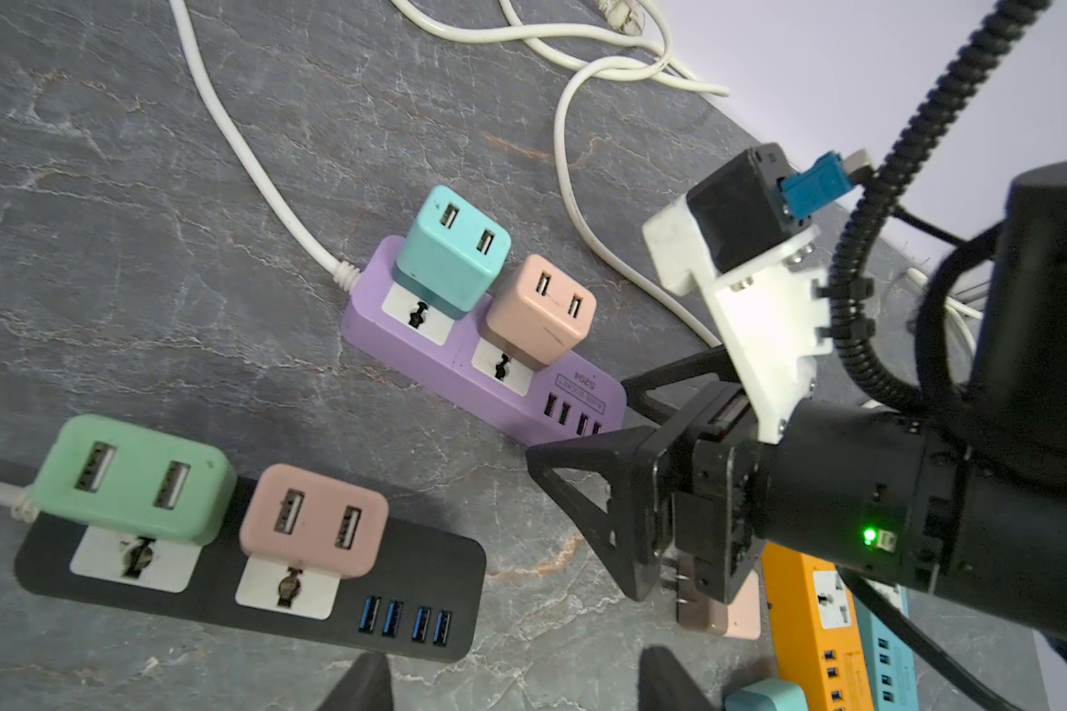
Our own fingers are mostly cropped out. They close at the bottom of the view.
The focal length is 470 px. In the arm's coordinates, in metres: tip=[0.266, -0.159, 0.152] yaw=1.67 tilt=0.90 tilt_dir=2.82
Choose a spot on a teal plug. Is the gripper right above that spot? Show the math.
Teal plug: at (449, 263)
Going straight down, the gripper lands at: (370, 634)
Offset right in the image ≈ 0.012 m
Offset up in the image ≈ 0.141 m
Image right, in the arm's axes = (cos(yaw), sin(yaw)) = (cos(1.67), sin(1.67)) = (-0.099, 0.995)
Image up, in the arm's axes = (-sin(yaw), cos(yaw)) = (-0.995, -0.099)
Move = offset right * image right + offset up * image up = 0.012 * (-0.099, 0.995) + 0.141 * (-0.995, -0.099) = (-0.141, -0.002) m
Goal = tip + move = (0.266, -0.159) + (-0.141, -0.002) = (0.125, -0.161) m
Distance to move = sqrt((-0.141)^2 + (-0.002)^2) = 0.141 m
Lined up (within 0.02 m)? 0.141 >= 0.02, so no
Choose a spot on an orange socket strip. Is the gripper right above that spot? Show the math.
Orange socket strip: at (811, 608)
Going straight down, the gripper lands at: (370, 634)
Offset right in the image ≈ 0.282 m
Offset up in the image ≈ 0.003 m
Image right, in the arm's axes = (cos(yaw), sin(yaw)) = (cos(1.67), sin(1.67)) = (-0.099, 0.995)
Image up, in the arm's axes = (-sin(yaw), cos(yaw)) = (-0.995, -0.099)
Move = offset right * image right + offset up * image up = 0.282 * (-0.099, 0.995) + 0.003 * (-0.995, -0.099) = (-0.031, 0.280) m
Goal = tip + move = (0.266, -0.159) + (-0.031, 0.280) = (0.235, 0.121) m
Distance to move = sqrt((-0.031)^2 + 0.280^2) = 0.282 m
Lined up (within 0.02 m)? 0.282 >= 0.02, so no
